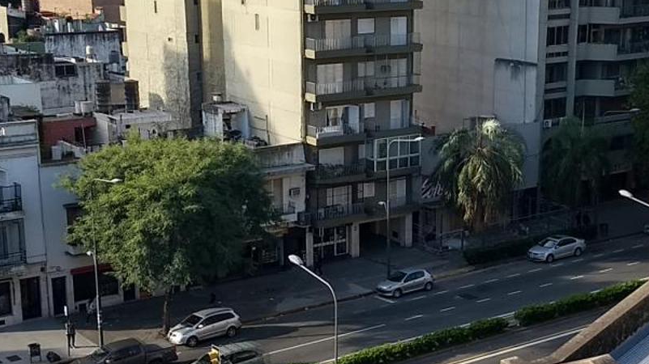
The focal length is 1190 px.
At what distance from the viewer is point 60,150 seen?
6393 centimetres

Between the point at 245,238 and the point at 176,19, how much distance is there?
24.6 metres

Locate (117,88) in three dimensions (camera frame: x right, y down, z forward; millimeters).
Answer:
(-12653, -5714, 75275)

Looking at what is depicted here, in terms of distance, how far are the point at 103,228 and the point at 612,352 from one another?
3426 centimetres

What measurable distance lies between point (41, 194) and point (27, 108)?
35.7 ft

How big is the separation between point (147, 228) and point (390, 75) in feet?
73.7

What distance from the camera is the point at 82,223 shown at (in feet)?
191

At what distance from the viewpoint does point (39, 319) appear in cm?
6125

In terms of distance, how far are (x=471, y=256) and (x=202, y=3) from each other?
24.5 metres

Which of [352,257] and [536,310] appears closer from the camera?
[536,310]

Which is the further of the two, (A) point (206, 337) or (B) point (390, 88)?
(B) point (390, 88)

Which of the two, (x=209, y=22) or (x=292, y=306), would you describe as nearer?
(x=292, y=306)

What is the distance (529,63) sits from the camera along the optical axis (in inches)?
3070

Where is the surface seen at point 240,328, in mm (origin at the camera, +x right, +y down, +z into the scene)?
(-4125, 7219, 58826)

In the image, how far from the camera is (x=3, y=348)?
57.2 metres

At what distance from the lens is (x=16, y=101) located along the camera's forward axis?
71841 millimetres

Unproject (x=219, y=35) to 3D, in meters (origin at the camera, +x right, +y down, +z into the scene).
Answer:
(-6.67, -9.46, 78.49)

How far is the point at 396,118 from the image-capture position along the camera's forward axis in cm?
7314

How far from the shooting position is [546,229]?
248 ft

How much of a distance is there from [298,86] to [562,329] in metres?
22.0

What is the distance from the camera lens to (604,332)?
26.5 meters
